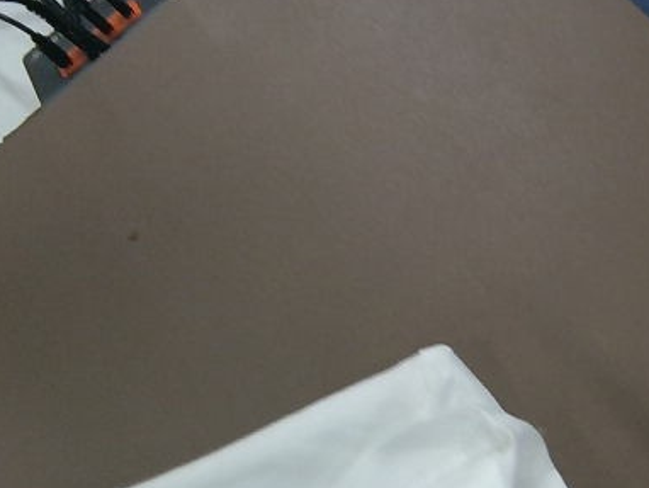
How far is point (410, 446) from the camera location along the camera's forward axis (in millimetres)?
278

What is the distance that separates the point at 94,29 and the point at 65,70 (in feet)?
0.096

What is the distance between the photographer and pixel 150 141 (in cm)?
34.0

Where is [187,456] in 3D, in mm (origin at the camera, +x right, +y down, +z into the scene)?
(-51, 79, 303)

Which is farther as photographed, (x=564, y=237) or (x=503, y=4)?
(x=503, y=4)

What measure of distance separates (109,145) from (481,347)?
18.1cm

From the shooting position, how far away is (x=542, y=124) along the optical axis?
0.291 m

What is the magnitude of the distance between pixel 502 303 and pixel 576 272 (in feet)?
0.095

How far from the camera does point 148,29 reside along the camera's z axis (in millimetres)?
354

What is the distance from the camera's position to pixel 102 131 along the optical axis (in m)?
0.348

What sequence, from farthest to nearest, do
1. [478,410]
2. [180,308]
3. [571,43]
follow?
[180,308] → [571,43] → [478,410]

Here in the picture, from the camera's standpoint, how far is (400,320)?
0.291 meters

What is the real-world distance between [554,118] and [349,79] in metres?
0.085

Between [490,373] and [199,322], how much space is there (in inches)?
4.52

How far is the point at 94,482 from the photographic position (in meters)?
0.312

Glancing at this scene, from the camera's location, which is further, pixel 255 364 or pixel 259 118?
pixel 259 118

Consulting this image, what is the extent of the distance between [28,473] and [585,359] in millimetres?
217

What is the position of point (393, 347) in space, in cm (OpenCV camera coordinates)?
(2.5, 3.8, 28.9)

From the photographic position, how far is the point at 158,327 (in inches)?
12.57

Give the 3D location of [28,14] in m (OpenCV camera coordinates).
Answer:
(-0.178, -0.139, 0.489)

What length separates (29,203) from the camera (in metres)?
0.350

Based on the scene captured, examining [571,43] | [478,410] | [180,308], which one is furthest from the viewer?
[180,308]

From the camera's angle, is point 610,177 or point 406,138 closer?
point 610,177
